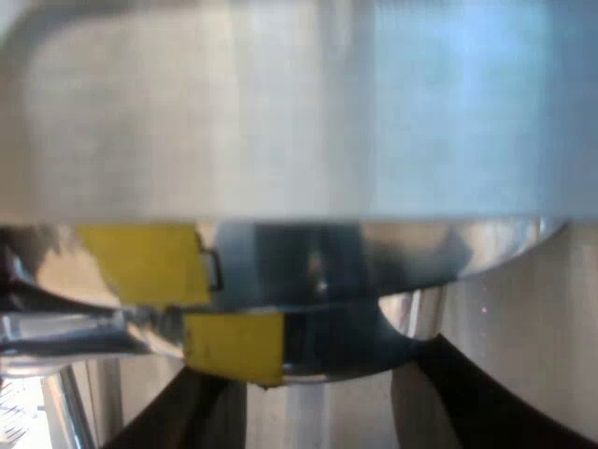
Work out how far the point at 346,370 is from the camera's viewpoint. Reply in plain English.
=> I'd estimate 85 millimeters.
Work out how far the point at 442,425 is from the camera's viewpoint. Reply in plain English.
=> I'd estimate 78 millimeters.
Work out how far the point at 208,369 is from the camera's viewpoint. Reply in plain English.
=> I'd estimate 84 millimeters.
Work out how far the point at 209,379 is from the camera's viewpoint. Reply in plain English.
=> I'd estimate 87 millimeters.
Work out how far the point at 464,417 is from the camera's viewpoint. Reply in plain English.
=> I'd estimate 73 millimeters.
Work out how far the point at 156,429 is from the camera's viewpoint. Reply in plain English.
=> I'd estimate 72 millimeters.
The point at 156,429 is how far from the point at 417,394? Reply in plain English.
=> Close to 41 millimeters.
